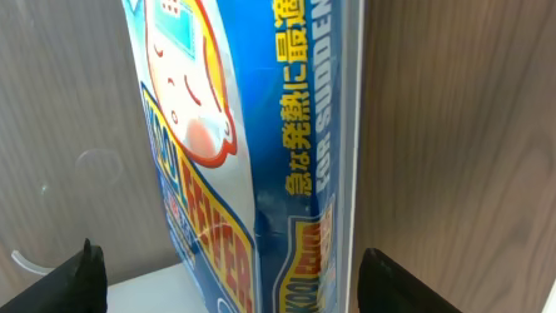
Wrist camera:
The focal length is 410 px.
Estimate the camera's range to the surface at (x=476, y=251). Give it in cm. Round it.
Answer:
In camera coordinates, the surface at (x=476, y=251) has a depth of 36 centimeters.
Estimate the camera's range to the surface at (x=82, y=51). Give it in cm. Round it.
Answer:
In camera coordinates, the surface at (x=82, y=51) has a depth of 15 centimeters.
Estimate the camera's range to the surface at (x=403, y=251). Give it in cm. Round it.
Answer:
In camera coordinates, the surface at (x=403, y=251) has a depth of 31 centimeters.
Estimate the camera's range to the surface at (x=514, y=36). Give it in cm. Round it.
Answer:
In camera coordinates, the surface at (x=514, y=36) has a depth of 25 centimeters.
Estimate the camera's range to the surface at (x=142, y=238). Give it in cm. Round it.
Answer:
In camera coordinates, the surface at (x=142, y=238) has a depth of 21 centimeters.
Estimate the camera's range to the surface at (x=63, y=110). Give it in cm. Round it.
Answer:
In camera coordinates, the surface at (x=63, y=110) has a depth of 16 centimeters.
